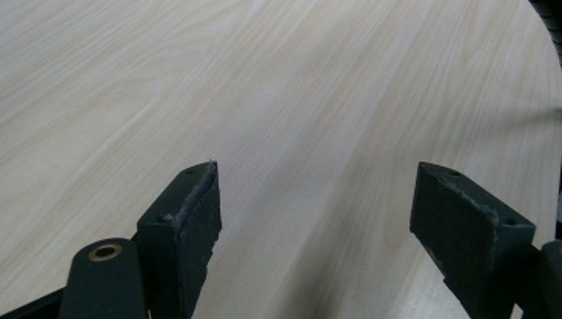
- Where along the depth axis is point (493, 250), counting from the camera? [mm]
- Approximately 69 mm
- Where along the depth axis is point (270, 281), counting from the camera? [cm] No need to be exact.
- Approximately 15 cm
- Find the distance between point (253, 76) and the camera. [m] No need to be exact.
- Approximately 0.22 m
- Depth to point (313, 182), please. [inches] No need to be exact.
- Approximately 7 in
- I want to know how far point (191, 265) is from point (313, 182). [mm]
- Approximately 105 mm
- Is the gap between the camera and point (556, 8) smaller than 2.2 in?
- No
